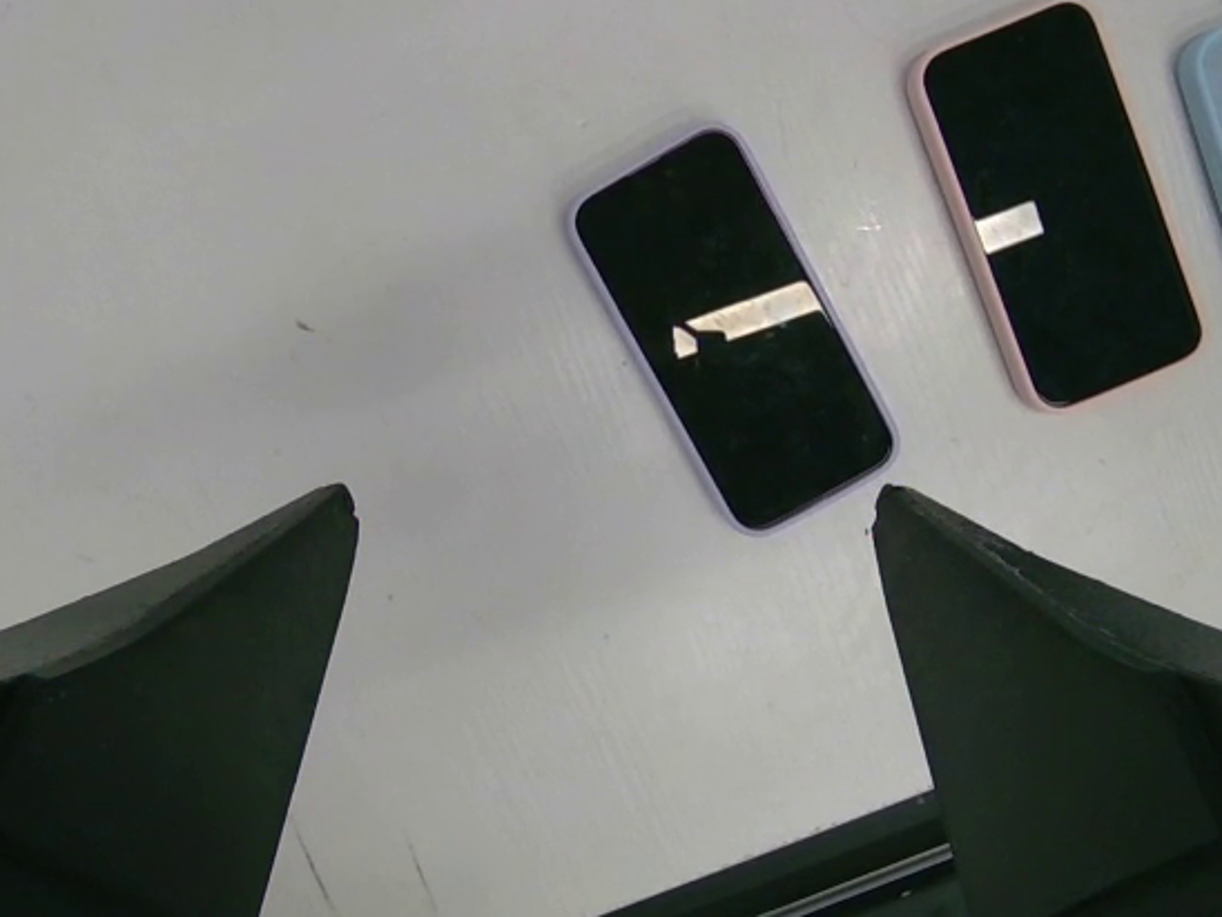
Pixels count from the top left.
How broad is the pink-edged phone at <1058, 199>?
A. 0.075 m
B. 0.048 m
A.
How broad is the lilac-edged phone at <734, 329>?
A. 0.133 m
B. 0.072 m
C. 0.038 m
B.
What is the real-world size of the pink-edged phone at <1058, 199> at its longest?
A. 0.146 m
B. 0.297 m
C. 0.605 m
D. 1.231 m
A.
How much does the lilac-edged phone at <734, 329> measure along its longest side?
A. 0.145 m
B. 0.566 m
C. 0.286 m
A.
